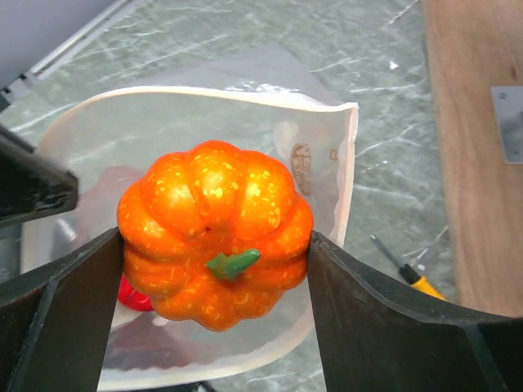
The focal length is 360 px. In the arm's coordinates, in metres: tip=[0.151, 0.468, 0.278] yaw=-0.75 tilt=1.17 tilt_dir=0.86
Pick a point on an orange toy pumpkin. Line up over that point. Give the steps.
Orange toy pumpkin: pixel (215, 212)
Where the gripper would land: (215, 238)
Error right in the picture: about 0.004 m
Error up in the picture: about 0.005 m
Picture right, in the arm's axes = (cos(yaw), sin(yaw)) = (cos(-0.75), sin(-0.75)) = (0.732, -0.682)
Picture up, in the arm's axes = (-sin(yaw), cos(yaw)) = (0.682, 0.732)
Move = error right * picture right + error up * picture up = 0.004 * (0.732, -0.682) + 0.005 * (0.682, 0.732) = (0.006, 0.001) m
New position = tip + move = (0.151, 0.468) + (0.006, 0.001) = (0.157, 0.469) m
Length of the move = sqrt(0.006^2 + 0.001^2) = 0.006 m
Already lined up (within 0.02 m)? 0.006 < 0.02, so yes
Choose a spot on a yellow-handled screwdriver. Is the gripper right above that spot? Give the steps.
Yellow-handled screwdriver: pixel (411, 273)
Where the gripper would land: (215, 238)
Error right in the picture: about 0.180 m
Error up in the picture: about 0.004 m
Picture right, in the arm's axes = (cos(yaw), sin(yaw)) = (cos(-0.75), sin(-0.75)) = (0.732, -0.682)
Picture up, in the arm's axes = (-sin(yaw), cos(yaw)) = (0.682, 0.732)
Move = error right * picture right + error up * picture up = 0.180 * (0.732, -0.682) + 0.004 * (0.682, 0.732) = (0.134, -0.120) m
New position = tip + move = (0.151, 0.468) + (0.134, -0.120) = (0.285, 0.348) m
Length of the move = sqrt(0.134^2 + (-0.120)^2) = 0.180 m
Lined up (within 0.02 m)? 0.180 >= 0.02, so no
